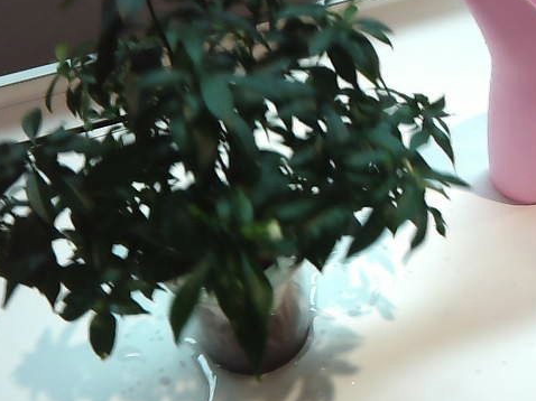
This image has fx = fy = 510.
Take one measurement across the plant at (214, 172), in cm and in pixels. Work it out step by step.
Real size ≈ 18.4 cm
Endpoints: (92, 345), (331, 9)
Size in the image = √((331 − 92)² + (345 − 9)²) = 412 px
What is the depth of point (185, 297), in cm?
15.9
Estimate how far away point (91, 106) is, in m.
0.311
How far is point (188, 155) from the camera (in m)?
0.171
